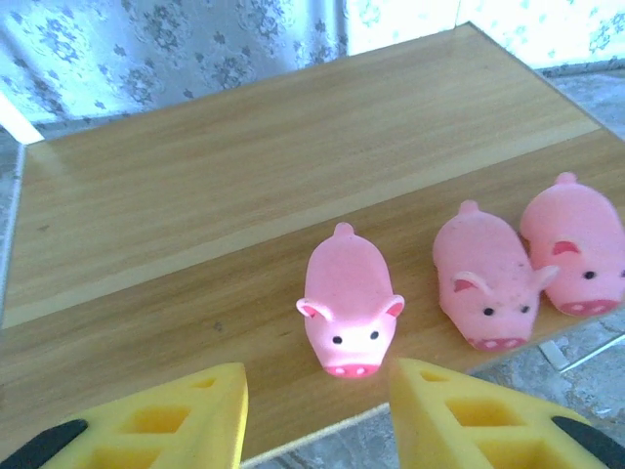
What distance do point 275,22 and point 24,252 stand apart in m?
0.36

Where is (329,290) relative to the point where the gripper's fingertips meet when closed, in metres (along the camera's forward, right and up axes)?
(0.029, 0.004, 0.018)

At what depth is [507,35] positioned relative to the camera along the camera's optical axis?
17.92 inches

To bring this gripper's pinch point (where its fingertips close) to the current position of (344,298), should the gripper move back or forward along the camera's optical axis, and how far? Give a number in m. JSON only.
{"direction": "forward", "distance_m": 0.026}

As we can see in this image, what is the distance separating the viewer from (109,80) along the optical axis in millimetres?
464

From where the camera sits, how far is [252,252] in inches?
6.46

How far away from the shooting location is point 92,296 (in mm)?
158

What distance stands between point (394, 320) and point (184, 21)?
0.43 m

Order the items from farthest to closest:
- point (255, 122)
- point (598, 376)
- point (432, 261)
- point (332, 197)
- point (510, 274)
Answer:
point (598, 376)
point (255, 122)
point (332, 197)
point (432, 261)
point (510, 274)

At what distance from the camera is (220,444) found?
7.2cm

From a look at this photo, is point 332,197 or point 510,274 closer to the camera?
point 510,274

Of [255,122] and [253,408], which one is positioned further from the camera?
[255,122]

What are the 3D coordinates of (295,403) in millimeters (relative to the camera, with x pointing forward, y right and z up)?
(127, -6, -56)

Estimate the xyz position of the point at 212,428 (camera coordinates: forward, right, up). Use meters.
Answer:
(0.067, -0.018, -0.034)

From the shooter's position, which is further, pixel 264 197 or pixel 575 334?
pixel 575 334

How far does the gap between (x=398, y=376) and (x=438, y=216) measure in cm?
9.9

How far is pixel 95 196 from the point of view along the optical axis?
19.1 cm

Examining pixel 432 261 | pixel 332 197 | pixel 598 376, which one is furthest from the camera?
pixel 598 376

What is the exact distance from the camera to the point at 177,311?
5.93 inches

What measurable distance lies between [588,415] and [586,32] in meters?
0.45

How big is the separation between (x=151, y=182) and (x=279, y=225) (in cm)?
7.4

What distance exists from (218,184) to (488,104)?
152mm

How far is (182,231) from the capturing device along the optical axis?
0.17 m

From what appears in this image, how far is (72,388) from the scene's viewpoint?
0.14 metres

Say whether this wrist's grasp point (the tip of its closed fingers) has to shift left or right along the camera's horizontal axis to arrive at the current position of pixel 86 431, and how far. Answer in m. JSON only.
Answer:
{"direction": "left", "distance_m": 0.038}

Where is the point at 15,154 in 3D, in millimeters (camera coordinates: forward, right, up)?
(465, -368, 99)

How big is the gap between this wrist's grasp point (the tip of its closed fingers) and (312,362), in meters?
0.04
